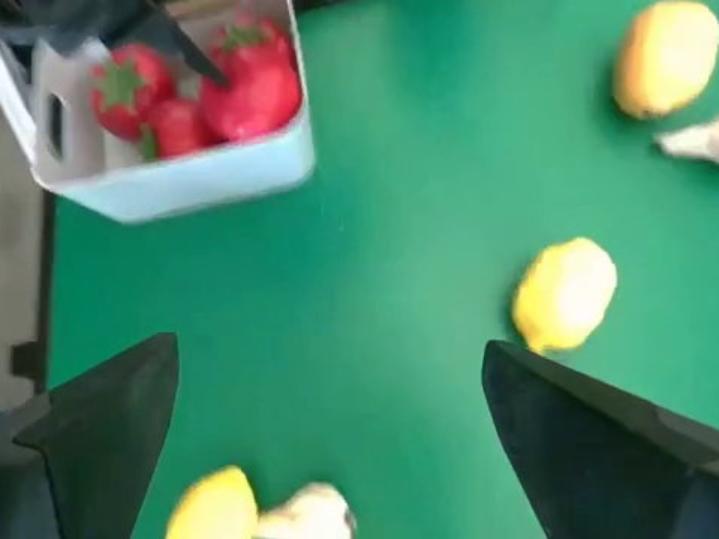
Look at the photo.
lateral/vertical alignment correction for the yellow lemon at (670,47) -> Right by 218 millimeters; up by 82 millimeters.
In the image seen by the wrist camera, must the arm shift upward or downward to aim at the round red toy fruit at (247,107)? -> Up.
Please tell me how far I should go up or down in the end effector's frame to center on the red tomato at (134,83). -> Up by 62 millimeters.
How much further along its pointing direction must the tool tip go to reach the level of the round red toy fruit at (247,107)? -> Approx. 221 millimeters.
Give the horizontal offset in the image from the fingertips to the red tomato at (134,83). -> Left by 125 millimeters.
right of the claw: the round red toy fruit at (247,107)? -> No.
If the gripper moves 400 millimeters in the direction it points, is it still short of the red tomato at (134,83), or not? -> No.
